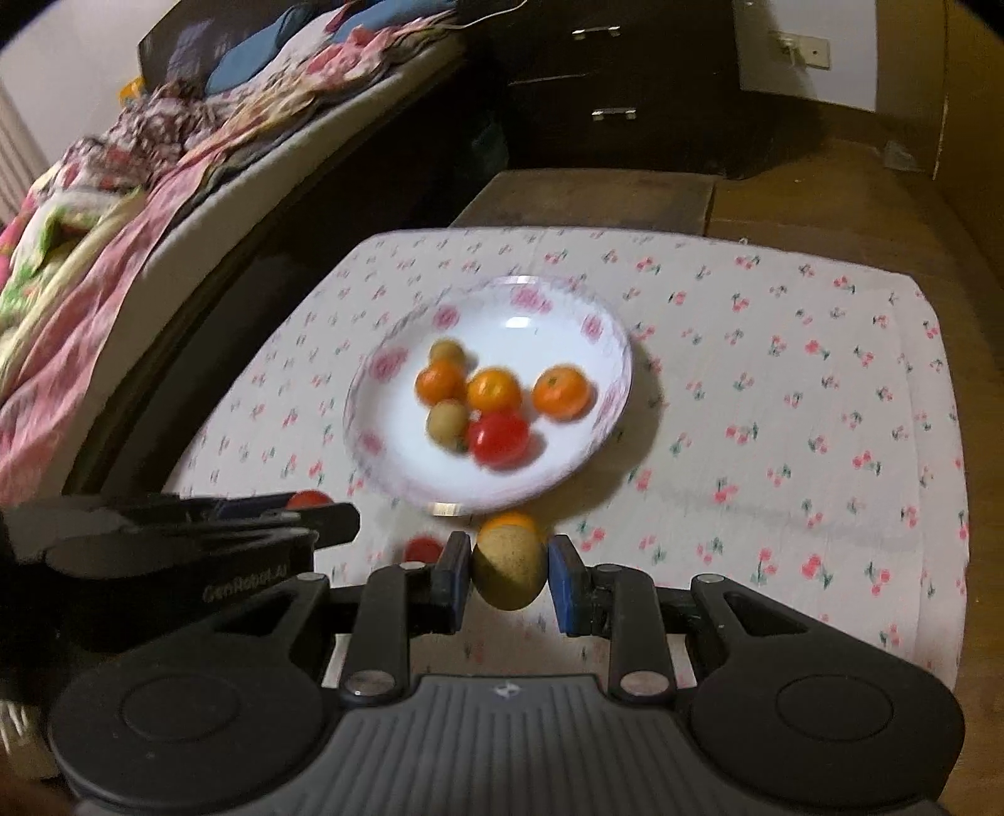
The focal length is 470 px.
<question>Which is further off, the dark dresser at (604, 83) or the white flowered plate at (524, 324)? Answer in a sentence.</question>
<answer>In this photo, of the dark dresser at (604, 83) and the white flowered plate at (524, 324), the more distant one is the dark dresser.</answer>
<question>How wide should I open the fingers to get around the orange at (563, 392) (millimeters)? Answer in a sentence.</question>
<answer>The physical width of the orange at (563, 392) comes out to 32 mm.</answer>
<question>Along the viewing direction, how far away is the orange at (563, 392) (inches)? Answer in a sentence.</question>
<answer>From the viewpoint of this photo, the orange at (563, 392) is 10.4 in away.</answer>
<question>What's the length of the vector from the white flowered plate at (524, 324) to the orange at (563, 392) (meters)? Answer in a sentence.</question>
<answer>The distance from the white flowered plate at (524, 324) to the orange at (563, 392) is 0.087 m.</answer>
